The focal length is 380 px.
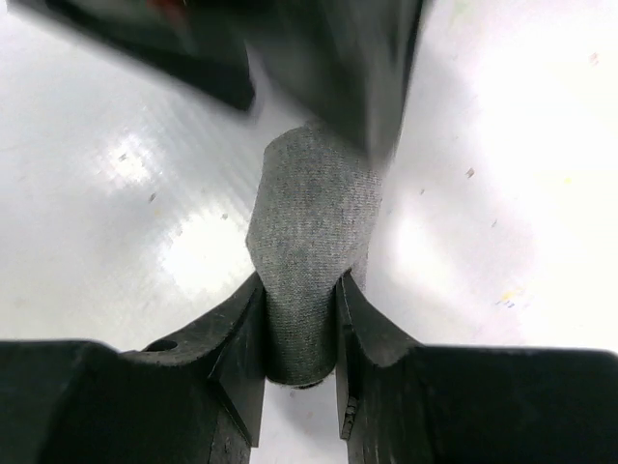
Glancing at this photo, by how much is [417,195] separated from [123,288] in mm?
139

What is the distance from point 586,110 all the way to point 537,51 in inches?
1.34

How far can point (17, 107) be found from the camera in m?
0.173

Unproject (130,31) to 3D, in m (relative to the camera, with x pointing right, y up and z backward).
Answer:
(-0.055, 0.058, -0.111)

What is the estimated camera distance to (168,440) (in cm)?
5.4

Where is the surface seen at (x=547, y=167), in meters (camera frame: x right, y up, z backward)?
(0.102, 0.028, -0.167)

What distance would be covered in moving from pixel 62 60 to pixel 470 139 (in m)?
0.189

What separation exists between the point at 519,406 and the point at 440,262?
14.3 cm

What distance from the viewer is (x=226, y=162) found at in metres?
0.171

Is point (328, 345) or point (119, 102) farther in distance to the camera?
point (119, 102)

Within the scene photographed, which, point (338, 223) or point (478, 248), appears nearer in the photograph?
point (338, 223)

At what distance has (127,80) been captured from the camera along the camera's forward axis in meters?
0.172

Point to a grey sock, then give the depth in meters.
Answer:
(309, 242), 0.120 meters

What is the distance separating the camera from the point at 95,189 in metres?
0.172

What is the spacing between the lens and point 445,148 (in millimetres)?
168

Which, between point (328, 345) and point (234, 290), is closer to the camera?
point (328, 345)

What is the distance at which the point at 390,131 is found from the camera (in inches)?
4.67

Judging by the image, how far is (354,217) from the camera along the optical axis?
0.126 meters
